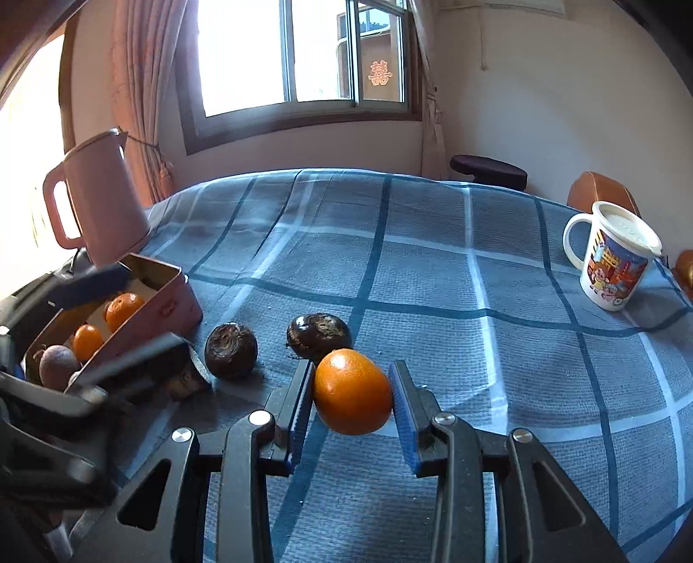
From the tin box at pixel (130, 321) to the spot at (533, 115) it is 246.6 cm.
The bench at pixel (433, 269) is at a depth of 25.2 cm.
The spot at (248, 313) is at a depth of 21.1 cm.
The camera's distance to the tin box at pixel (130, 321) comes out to 14.3 cm.
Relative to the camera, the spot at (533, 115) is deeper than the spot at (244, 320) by 112.6 cm.
